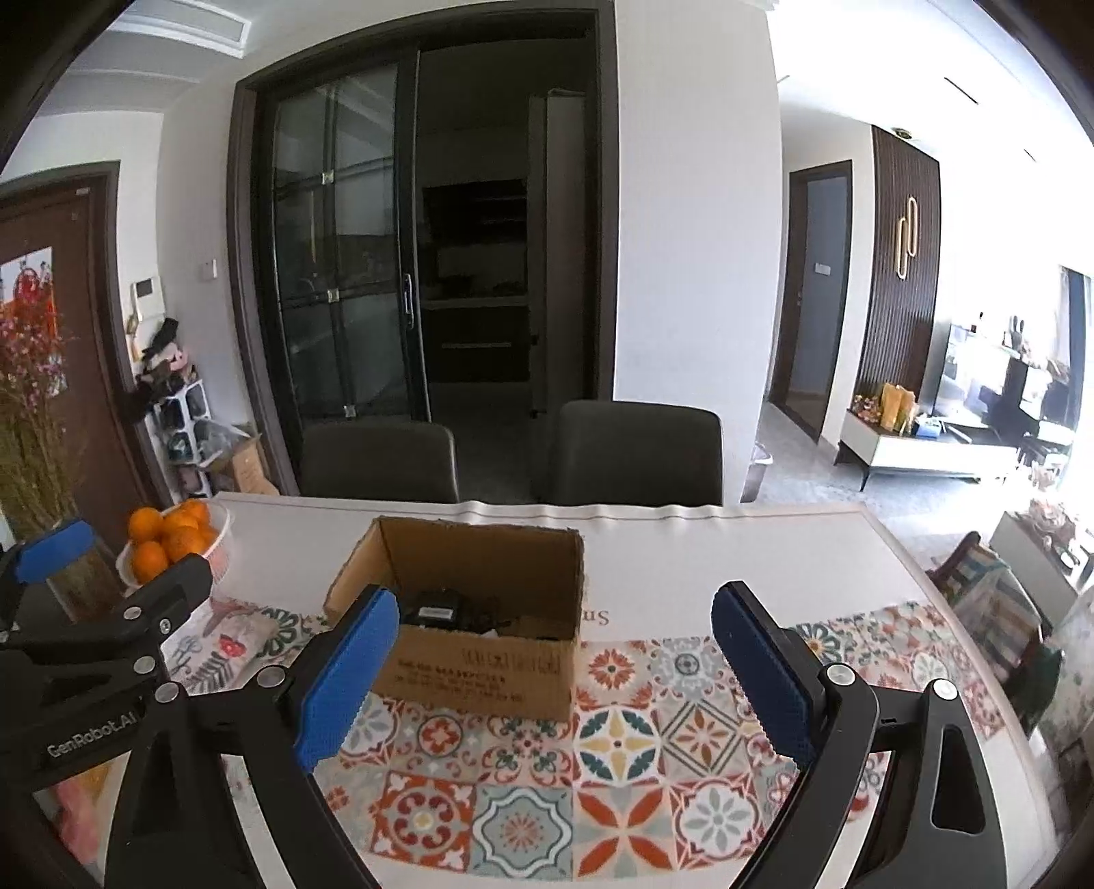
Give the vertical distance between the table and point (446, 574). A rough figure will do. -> About 8 cm
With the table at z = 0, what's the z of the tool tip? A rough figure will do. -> About 33 cm
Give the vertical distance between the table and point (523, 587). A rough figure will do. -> About 7 cm
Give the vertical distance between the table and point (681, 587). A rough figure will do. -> About 0 cm
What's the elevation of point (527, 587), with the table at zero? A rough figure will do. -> About 7 cm
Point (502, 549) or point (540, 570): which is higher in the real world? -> Point (502, 549)
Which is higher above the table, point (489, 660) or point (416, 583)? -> Point (489, 660)
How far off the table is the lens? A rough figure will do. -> About 43 cm
